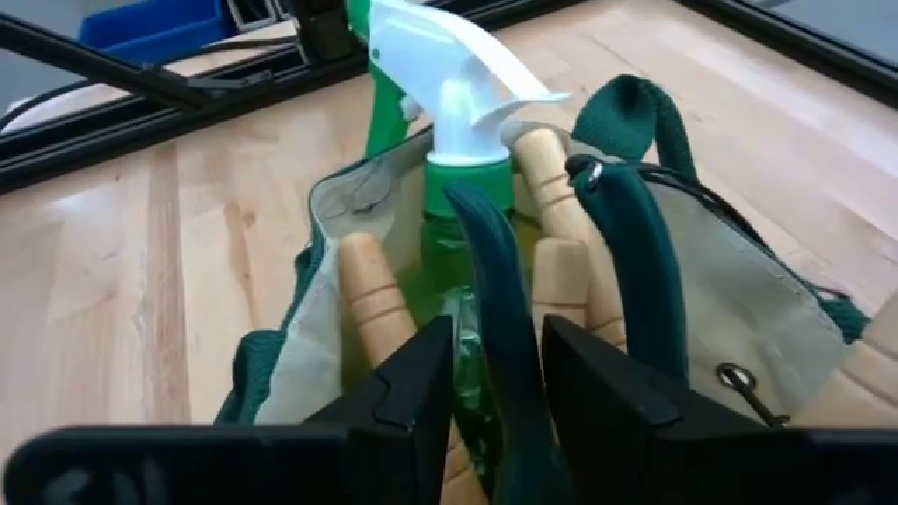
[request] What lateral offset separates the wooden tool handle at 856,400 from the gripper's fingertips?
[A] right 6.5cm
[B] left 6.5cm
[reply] A
